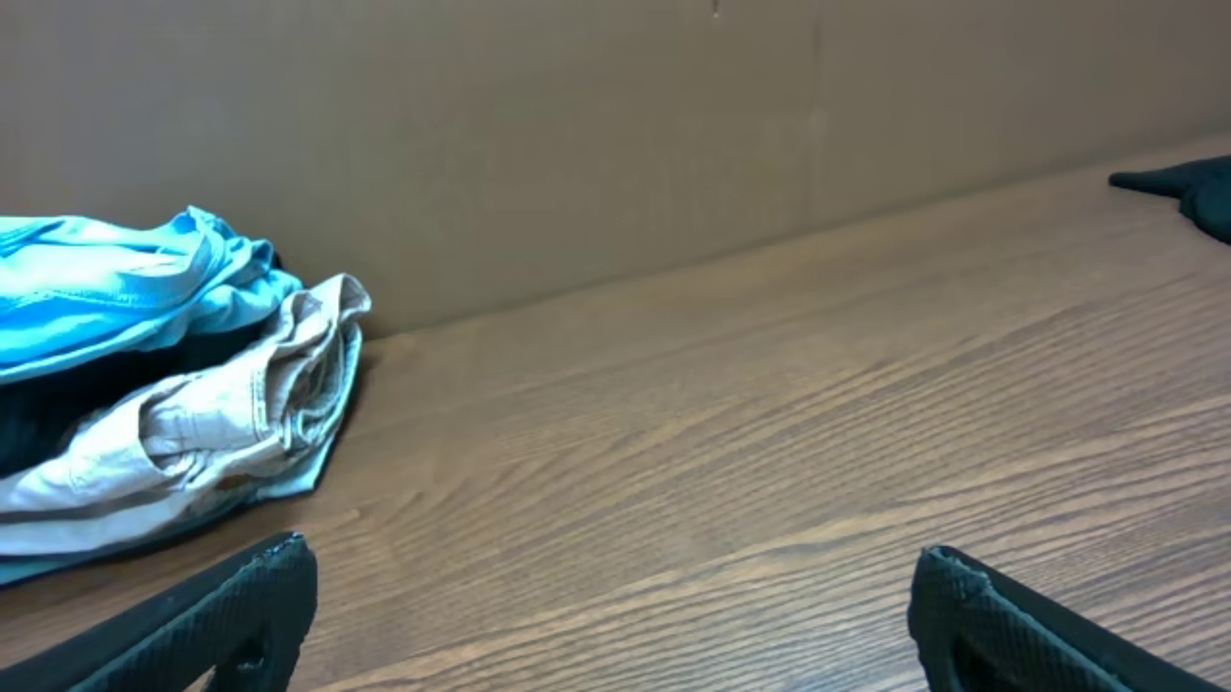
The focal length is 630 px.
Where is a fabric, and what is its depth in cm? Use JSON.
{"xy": [216, 435], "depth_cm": 34.4}
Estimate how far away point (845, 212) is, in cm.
67.0
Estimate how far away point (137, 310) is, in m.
0.330
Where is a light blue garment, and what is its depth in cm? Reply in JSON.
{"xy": [112, 289], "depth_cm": 32.4}
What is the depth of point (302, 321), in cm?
45.8
